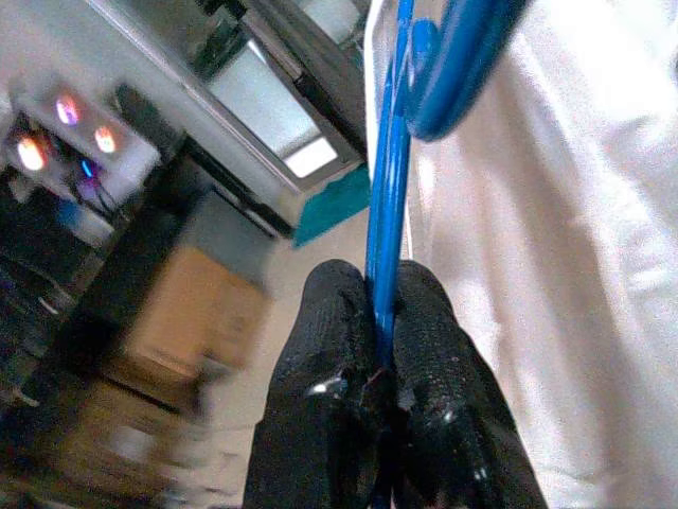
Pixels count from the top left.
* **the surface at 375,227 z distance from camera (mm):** 81
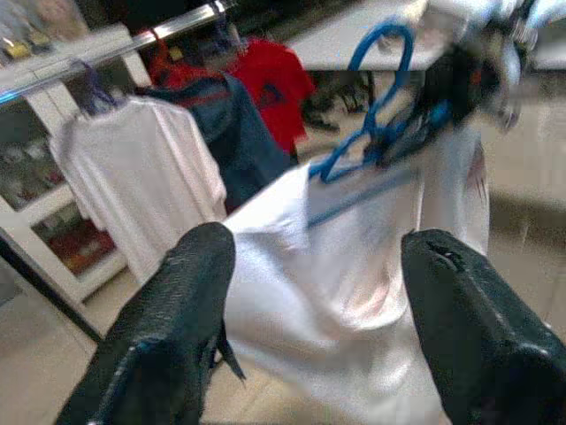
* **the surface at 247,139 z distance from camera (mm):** 910
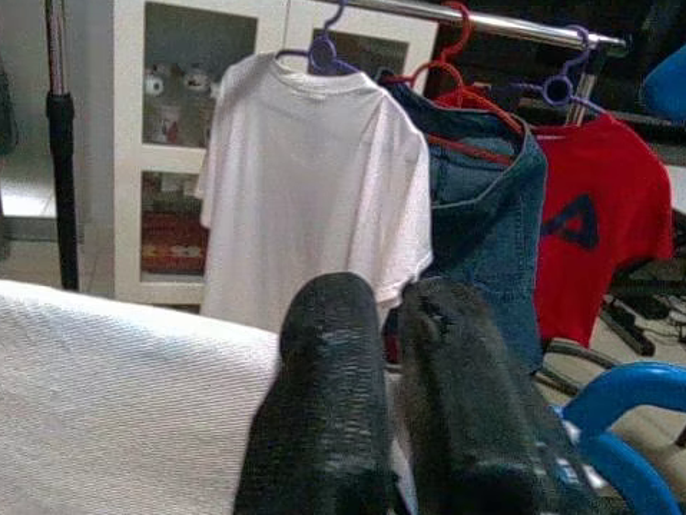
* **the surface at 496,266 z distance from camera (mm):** 788
